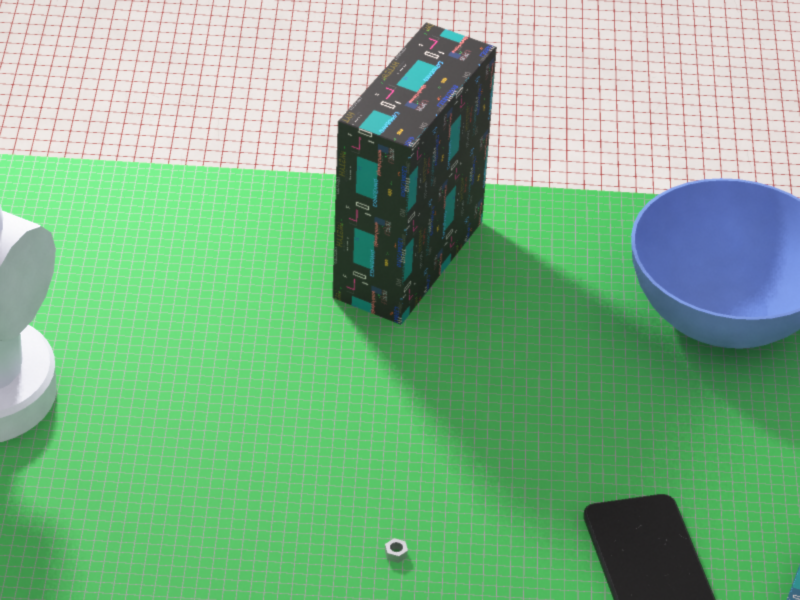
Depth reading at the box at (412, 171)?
about 205 cm

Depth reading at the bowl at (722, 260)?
about 222 cm

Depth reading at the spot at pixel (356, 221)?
about 211 cm

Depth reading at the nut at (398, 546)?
about 197 cm

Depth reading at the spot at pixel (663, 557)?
about 197 cm

